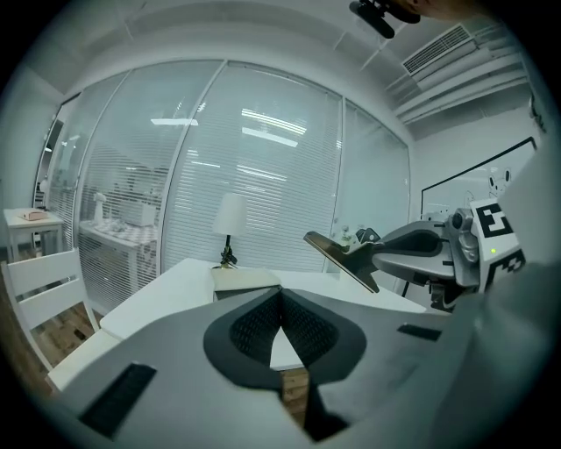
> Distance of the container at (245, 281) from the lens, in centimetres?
41.3 cm.
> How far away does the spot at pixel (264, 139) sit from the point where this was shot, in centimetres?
The spot at pixel (264, 139) sits about 77.1 cm away.
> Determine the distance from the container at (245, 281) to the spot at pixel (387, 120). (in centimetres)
Looks like 202.8 cm.
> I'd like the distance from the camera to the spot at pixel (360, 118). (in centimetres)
96.3 cm, roughly.
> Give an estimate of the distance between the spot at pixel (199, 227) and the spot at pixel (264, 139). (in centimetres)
Roughly 68.0 cm.
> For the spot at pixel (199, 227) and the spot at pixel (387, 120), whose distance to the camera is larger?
Farther: the spot at pixel (387, 120)
